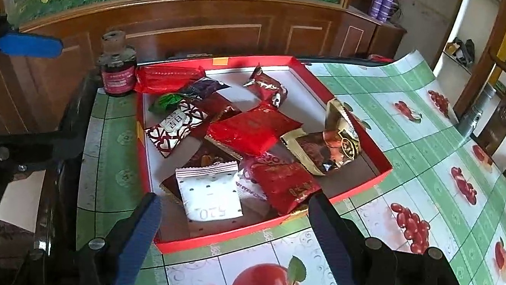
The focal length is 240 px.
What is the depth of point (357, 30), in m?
1.22
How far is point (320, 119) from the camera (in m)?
0.31
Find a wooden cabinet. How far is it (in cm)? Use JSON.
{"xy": [200, 27], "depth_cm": 97.2}
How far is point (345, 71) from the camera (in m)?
0.45
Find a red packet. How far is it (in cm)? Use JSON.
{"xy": [253, 130], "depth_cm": 23.8}
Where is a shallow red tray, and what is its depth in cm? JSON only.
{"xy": [356, 189], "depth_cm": 21.4}
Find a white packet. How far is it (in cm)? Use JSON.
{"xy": [209, 193], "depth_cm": 18.7}
